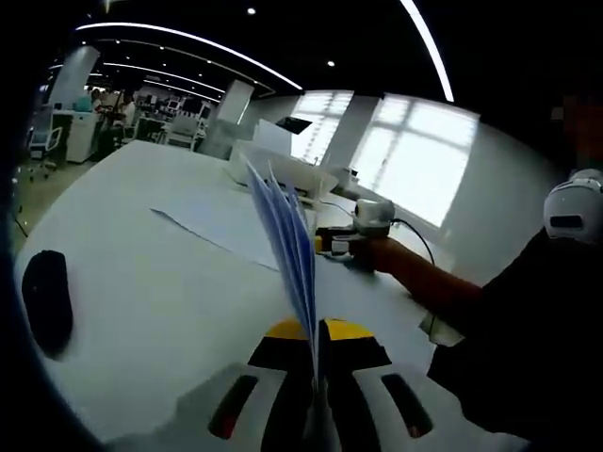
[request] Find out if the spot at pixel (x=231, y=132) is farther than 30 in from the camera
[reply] Yes
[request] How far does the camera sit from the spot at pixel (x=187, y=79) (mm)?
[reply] It's about 4232 mm away.
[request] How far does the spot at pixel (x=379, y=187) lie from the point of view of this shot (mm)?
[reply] It's roughly 2809 mm from the lens.
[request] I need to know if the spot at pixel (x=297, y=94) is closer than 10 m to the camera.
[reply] Yes
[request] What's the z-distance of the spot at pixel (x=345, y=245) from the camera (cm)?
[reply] Depth: 37.8 cm.
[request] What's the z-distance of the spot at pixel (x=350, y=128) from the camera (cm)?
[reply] It's 318.1 cm away.
